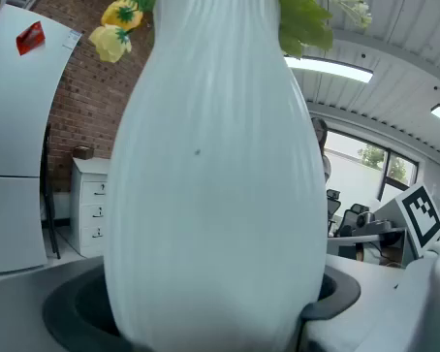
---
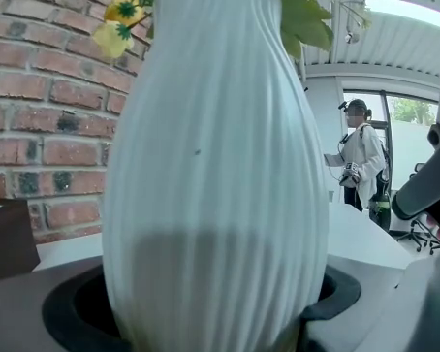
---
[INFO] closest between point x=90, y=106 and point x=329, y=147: point x=90, y=106
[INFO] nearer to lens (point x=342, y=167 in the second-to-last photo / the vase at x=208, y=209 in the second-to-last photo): the vase at x=208, y=209 in the second-to-last photo
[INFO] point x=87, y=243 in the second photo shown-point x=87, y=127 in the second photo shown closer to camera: point x=87, y=243 in the second photo shown
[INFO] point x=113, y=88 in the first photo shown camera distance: 118 centimeters
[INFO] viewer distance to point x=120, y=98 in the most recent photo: 28 centimeters
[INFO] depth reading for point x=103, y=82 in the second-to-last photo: 106 centimeters
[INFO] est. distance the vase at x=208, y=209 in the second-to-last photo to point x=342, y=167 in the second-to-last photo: 440 centimeters
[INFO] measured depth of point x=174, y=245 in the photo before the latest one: 5 centimeters
